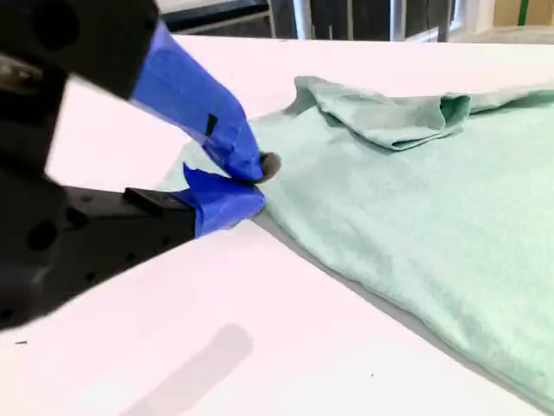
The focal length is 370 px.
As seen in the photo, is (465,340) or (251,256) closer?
(465,340)

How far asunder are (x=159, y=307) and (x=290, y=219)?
0.08 m

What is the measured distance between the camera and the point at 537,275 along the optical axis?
0.16m

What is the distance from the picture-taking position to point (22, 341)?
0.16 metres

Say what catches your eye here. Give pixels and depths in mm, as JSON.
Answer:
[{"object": "shirt", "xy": [416, 217], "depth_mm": 207}]

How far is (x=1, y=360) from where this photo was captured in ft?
0.50

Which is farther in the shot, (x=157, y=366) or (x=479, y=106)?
(x=479, y=106)

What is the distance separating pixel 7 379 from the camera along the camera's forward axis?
145 millimetres

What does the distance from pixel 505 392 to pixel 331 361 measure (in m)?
0.06

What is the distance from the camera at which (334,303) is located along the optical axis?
164mm

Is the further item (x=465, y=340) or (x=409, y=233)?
(x=409, y=233)

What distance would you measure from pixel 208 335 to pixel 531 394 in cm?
11.6

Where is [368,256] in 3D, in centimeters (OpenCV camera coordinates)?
(3.5, 3.0, 18.2)

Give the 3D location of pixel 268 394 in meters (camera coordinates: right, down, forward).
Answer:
(-0.009, 0.073, 0.130)

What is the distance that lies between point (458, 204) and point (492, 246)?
39 mm

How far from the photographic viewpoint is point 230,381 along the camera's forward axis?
0.14 meters

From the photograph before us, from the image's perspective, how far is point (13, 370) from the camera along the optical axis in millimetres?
148

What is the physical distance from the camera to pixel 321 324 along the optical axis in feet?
0.51
